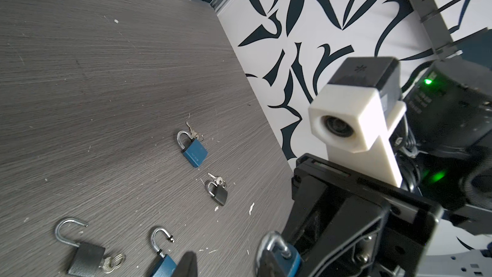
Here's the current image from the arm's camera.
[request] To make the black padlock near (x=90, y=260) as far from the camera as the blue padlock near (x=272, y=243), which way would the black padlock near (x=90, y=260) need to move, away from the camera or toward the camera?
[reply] toward the camera
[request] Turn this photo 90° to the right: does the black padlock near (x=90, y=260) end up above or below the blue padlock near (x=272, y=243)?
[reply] above
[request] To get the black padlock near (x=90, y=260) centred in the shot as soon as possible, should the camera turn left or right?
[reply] left
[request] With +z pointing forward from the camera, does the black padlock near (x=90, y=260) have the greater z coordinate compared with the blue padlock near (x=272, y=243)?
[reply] yes
